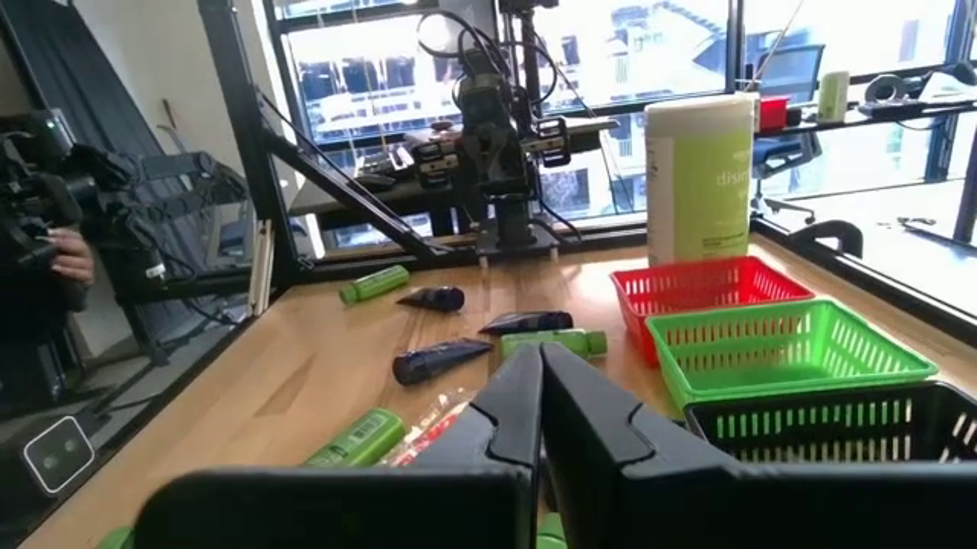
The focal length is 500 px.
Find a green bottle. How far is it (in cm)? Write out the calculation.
Position in the image: (377, 282)
Endpoints: (341, 296), (407, 273)
Size in the image = √((407 − 341)² + (296 − 273)²) = 70 px
True size ≈ 9.7 cm
Depth = focal length × true size ÷ size in the image = 500 × 9.7 ÷ 70 = 69.3 cm
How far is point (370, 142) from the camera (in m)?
3.44
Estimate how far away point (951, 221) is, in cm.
286.3
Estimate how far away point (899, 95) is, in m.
2.33
